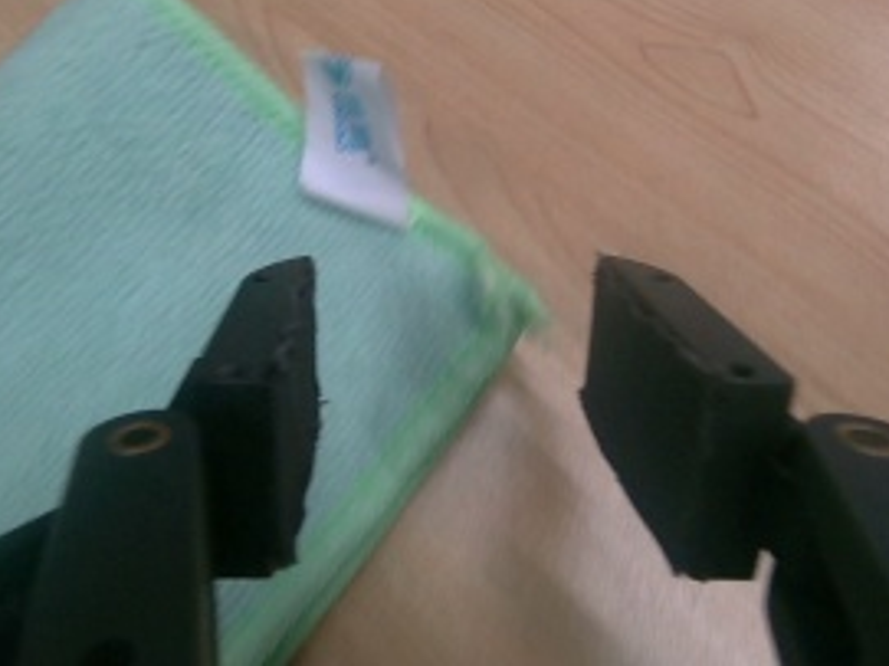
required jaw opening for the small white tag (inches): 0.8
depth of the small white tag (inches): 6.2
